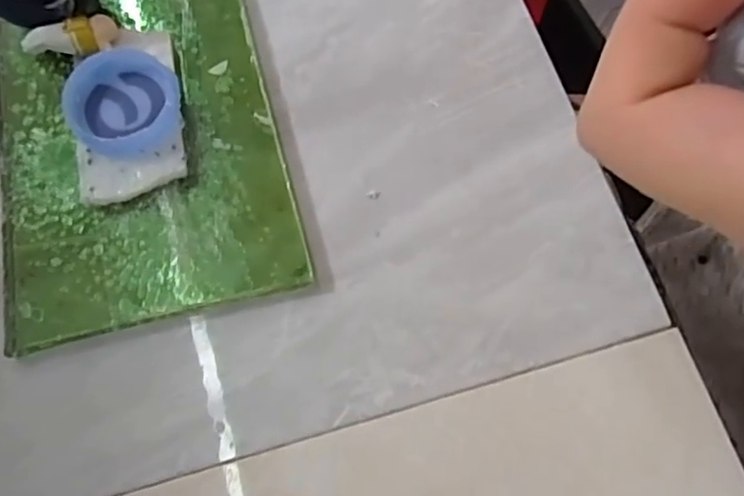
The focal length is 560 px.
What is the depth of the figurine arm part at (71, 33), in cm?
13.6
